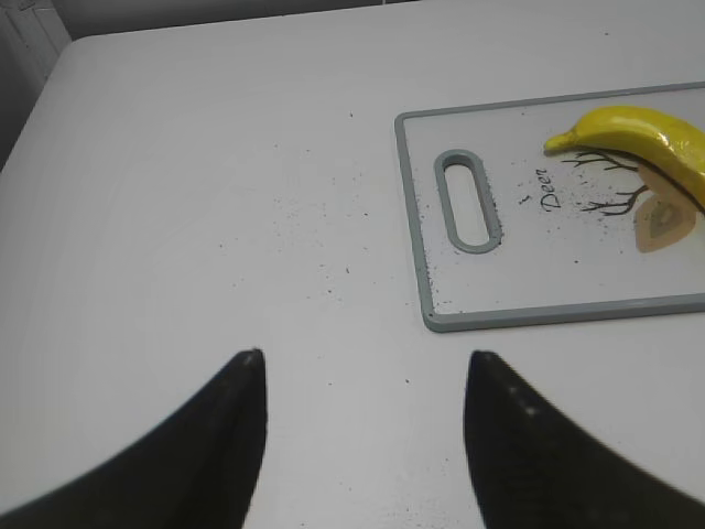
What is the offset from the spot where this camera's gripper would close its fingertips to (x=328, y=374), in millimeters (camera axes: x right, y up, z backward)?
(-20, -51, -238)

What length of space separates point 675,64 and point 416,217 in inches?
12.20

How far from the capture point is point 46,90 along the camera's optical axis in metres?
0.582

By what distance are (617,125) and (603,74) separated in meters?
0.118

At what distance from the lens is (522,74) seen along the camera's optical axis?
52.9 cm

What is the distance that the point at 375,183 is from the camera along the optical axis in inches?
18.05

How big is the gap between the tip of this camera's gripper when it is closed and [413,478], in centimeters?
22.1

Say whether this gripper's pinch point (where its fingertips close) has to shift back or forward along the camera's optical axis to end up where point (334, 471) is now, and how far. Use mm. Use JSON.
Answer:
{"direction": "forward", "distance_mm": 200}

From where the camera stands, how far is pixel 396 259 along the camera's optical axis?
0.409 meters

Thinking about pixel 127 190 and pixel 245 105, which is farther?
pixel 245 105

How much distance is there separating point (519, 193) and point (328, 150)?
17.1 cm

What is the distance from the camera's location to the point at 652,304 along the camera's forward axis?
36.1 centimetres

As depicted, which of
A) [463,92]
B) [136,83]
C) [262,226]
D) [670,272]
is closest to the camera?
[670,272]

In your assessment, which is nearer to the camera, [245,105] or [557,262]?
[557,262]

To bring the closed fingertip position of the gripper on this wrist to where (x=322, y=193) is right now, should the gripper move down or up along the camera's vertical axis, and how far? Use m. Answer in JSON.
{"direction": "up", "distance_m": 0.079}

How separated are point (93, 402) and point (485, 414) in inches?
13.04

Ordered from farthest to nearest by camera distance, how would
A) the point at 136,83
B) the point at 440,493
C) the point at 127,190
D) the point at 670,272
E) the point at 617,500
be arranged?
the point at 136,83 → the point at 127,190 → the point at 670,272 → the point at 440,493 → the point at 617,500

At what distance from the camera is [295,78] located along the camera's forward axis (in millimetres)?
557

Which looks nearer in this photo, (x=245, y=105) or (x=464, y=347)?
(x=464, y=347)

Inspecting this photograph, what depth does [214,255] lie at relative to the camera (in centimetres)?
42.6

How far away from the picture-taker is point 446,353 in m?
0.360

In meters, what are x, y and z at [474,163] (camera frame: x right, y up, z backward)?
(0.099, 0.071, -0.454)

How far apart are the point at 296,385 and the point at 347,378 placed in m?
0.034

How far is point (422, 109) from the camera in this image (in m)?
0.511

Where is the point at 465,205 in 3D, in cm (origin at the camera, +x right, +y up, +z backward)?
(8.7, 3.4, -43.1)

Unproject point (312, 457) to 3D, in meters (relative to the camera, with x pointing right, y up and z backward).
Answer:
(-0.026, -0.126, -0.326)

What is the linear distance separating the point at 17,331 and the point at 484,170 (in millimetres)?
379
